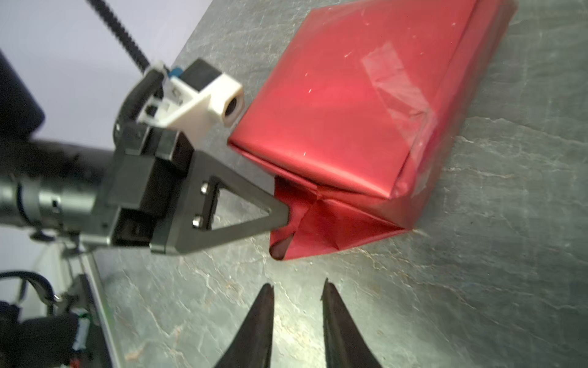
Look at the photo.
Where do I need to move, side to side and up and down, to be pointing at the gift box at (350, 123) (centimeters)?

right by 3.2 centimetres and up by 6.0 centimetres

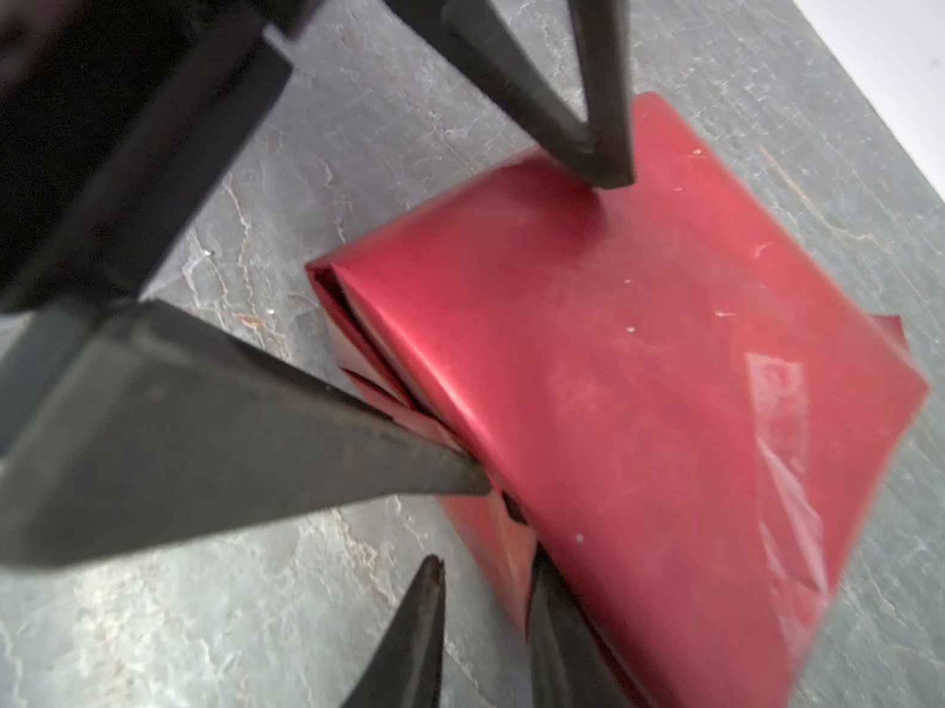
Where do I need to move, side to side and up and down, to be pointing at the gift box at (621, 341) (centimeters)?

right by 3.6 centimetres and up by 4.3 centimetres

